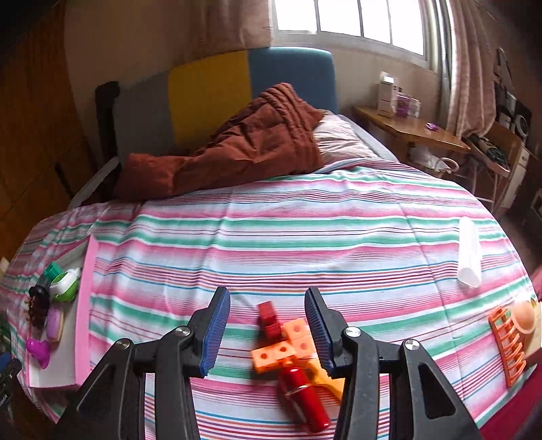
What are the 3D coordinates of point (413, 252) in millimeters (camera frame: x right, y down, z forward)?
(228, 26, 263)

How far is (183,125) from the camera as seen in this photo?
79.6 cm

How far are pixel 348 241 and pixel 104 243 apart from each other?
45.9 cm

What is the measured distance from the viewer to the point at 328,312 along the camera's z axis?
0.306 ft

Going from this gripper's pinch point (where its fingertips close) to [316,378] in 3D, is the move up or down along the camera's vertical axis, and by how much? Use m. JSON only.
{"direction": "down", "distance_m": 0.090}

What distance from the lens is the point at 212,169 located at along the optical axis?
1.281ft

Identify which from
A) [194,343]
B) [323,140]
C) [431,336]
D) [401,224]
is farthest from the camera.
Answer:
[323,140]

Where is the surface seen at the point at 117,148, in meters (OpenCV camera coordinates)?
(-0.810, -0.476, 0.841)

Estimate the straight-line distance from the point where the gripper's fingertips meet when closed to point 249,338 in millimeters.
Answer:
110

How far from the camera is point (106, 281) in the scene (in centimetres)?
26.6

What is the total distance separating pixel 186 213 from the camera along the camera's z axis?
0.370 meters

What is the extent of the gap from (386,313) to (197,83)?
1.011m

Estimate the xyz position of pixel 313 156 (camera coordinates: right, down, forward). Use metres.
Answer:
(0.110, -0.186, 0.449)

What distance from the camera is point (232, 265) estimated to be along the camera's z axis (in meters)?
0.283

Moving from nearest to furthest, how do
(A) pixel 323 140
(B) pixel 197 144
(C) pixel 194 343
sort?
(C) pixel 194 343 → (A) pixel 323 140 → (B) pixel 197 144

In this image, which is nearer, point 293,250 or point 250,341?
point 250,341

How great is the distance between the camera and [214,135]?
22.81 inches

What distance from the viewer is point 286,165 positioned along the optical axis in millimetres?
421

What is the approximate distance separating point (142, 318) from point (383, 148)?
747 mm

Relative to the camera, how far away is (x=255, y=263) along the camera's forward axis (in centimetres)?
28.1

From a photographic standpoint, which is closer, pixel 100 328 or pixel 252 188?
pixel 100 328

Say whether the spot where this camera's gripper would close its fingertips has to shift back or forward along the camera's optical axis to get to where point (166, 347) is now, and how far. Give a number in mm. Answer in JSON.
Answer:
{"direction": "back", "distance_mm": 66}

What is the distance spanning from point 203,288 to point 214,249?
0.218 ft

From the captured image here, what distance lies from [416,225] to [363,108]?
0.965 meters

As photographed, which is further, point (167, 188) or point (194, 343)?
point (167, 188)

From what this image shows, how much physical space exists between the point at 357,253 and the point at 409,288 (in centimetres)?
9.2

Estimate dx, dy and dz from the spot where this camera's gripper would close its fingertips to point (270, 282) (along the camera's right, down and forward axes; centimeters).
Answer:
(0.4, 2.1, 12.7)
